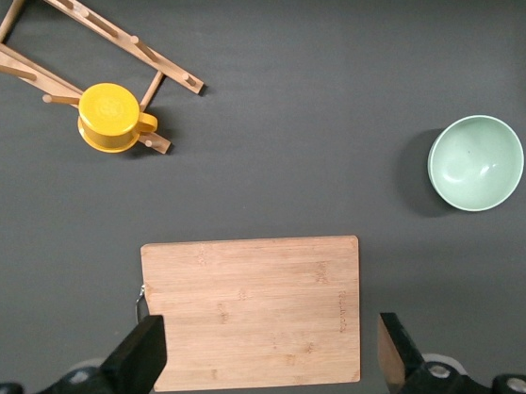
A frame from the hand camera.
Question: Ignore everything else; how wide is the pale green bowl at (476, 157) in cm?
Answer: 13.1 cm

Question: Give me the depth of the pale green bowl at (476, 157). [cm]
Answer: 55.4 cm

